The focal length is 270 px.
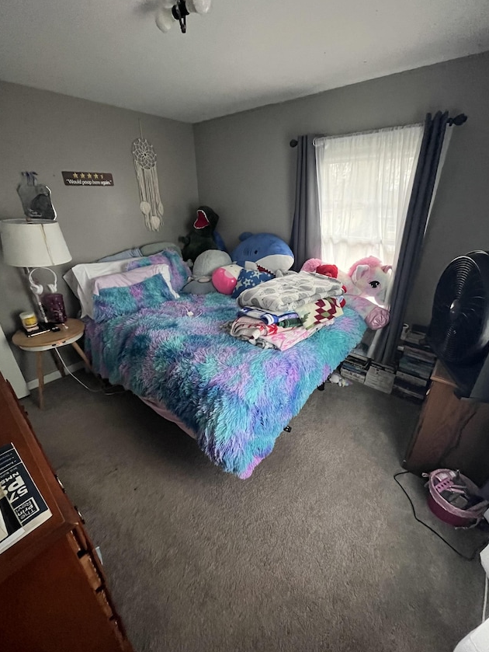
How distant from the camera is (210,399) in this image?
125cm

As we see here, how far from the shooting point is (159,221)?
2886mm

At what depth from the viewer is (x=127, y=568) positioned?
1181 millimetres

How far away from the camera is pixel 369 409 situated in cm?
203

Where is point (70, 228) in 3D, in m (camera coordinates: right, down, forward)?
(-1.45, -0.81, 2.30)

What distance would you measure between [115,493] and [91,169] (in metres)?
2.45

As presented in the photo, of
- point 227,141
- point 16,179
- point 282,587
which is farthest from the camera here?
point 227,141

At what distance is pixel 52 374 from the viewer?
2.41 metres

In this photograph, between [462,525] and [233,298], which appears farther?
[233,298]

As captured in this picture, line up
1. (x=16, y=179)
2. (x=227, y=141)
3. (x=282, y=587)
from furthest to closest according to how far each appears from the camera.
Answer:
(x=227, y=141), (x=16, y=179), (x=282, y=587)

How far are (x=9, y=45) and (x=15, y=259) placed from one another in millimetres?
1109

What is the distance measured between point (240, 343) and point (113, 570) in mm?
1171

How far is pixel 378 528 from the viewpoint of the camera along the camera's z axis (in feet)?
4.26

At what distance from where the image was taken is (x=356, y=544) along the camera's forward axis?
1.24 meters

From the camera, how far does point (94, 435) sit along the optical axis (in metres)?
1.85

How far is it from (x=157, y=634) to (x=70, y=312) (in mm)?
2254

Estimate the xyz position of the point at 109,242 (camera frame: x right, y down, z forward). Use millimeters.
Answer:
(-1259, -775, 2574)

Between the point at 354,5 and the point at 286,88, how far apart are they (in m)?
1.01

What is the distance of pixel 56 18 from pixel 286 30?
1.03m

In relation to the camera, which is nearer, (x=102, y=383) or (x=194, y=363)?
(x=194, y=363)

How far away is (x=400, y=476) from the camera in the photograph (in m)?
1.53

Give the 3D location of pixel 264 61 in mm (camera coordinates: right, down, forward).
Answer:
(117, -1576, 1646)

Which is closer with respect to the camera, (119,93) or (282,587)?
(282,587)
